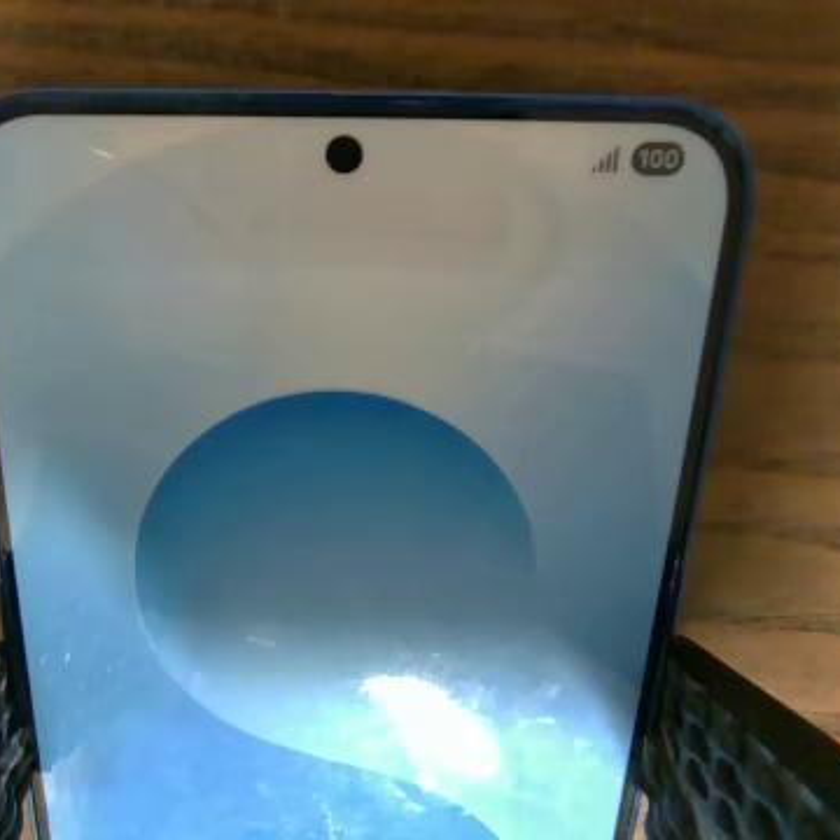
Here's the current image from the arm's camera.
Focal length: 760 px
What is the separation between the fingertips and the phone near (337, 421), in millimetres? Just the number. 39
